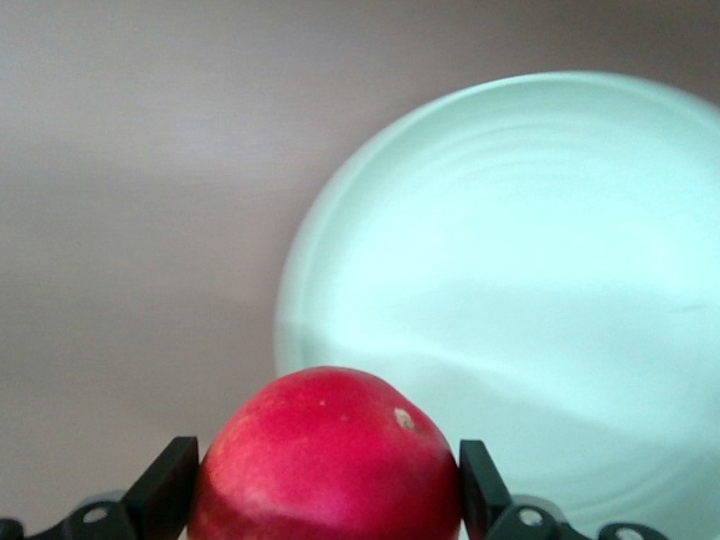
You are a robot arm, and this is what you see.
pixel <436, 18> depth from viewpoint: 22.3 cm.
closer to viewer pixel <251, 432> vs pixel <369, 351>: Pixel <251, 432>.
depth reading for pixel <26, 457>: 27.8 cm.
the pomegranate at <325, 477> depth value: 12.0 cm.
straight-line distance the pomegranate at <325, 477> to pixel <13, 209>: 25.1 cm.
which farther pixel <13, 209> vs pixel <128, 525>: Pixel <13, 209>.
